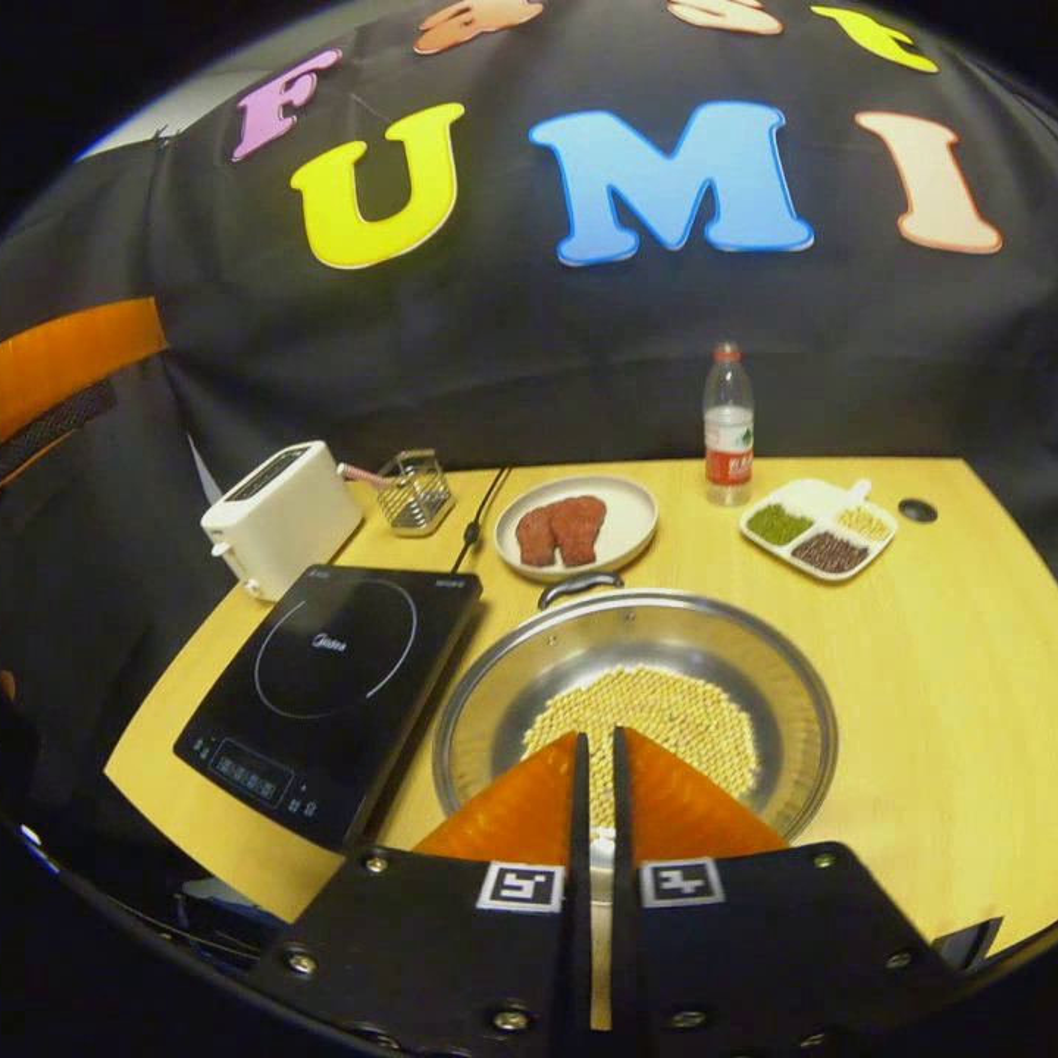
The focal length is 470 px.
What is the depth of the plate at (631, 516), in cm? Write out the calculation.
Actual size ≈ 21.6 cm
Edges: (493, 542), (658, 509)
Size in the image = √((658 - 493)² + (542 - 509)²) = 168 px
Depth = focal length · actual size / size in the image = 470 · 21.6 / 168 = 60.4 cm
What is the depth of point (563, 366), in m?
0.65
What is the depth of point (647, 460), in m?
0.74
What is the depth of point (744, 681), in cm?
34.8
